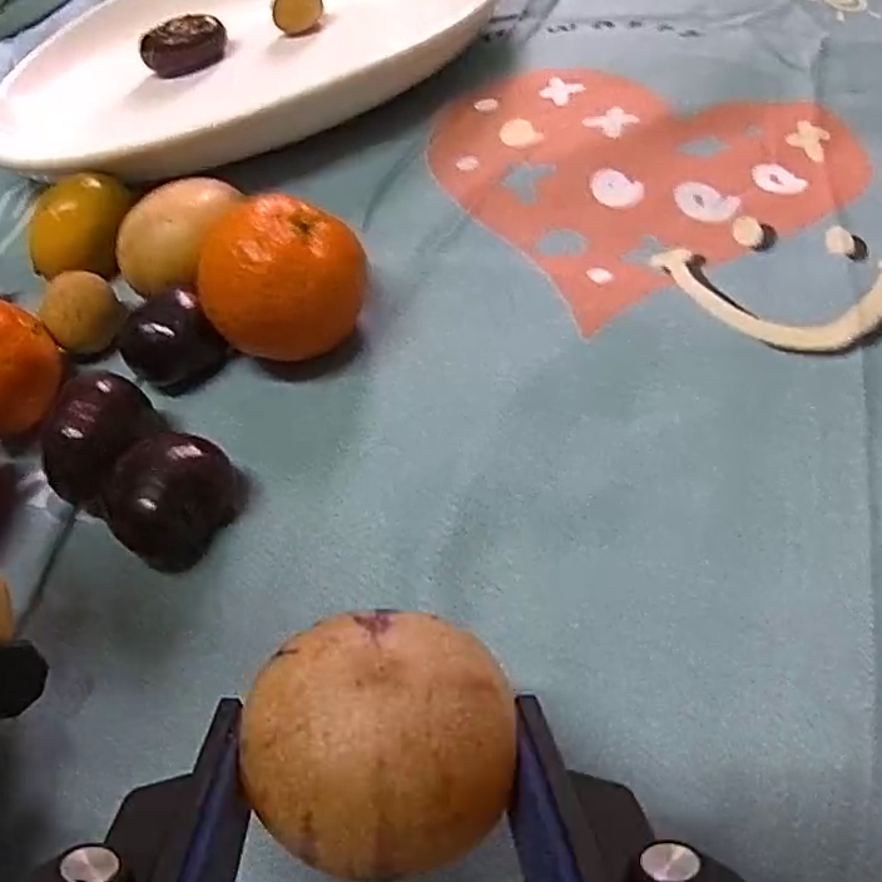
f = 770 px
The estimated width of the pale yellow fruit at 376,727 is 4 cm.
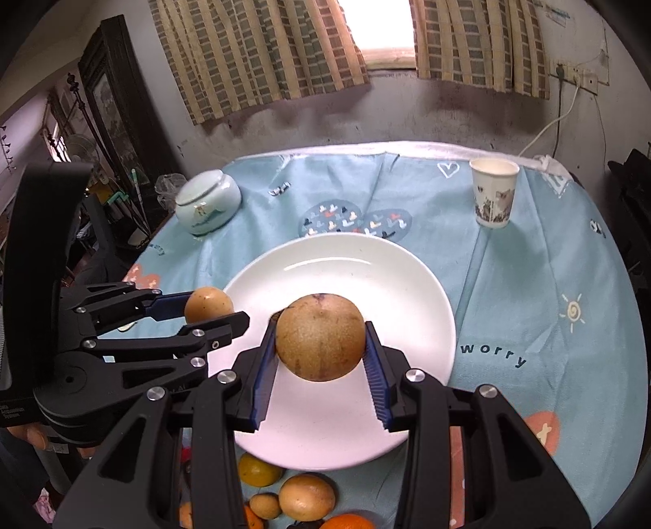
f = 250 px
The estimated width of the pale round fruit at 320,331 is 4 cm.
